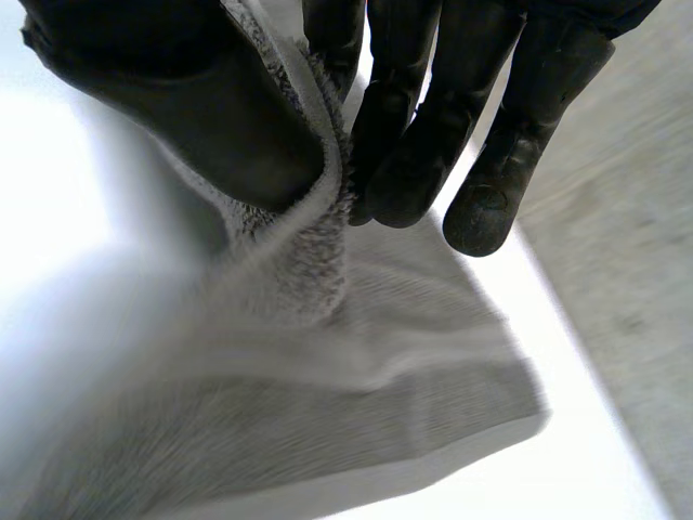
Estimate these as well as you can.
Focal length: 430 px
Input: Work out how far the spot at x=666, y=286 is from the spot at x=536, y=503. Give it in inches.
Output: 14.5 inches
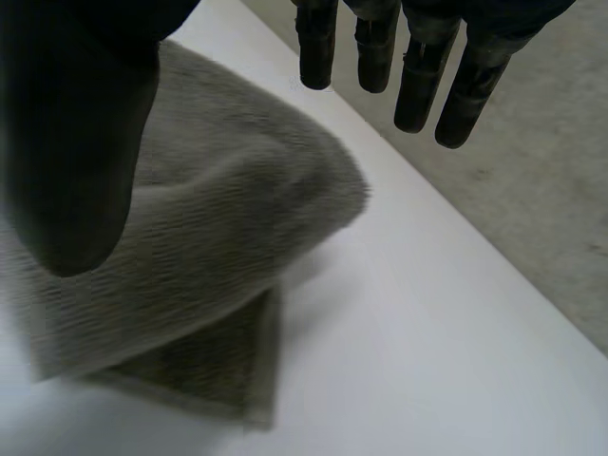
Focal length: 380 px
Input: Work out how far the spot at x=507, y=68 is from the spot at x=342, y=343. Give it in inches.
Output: 21.3 inches
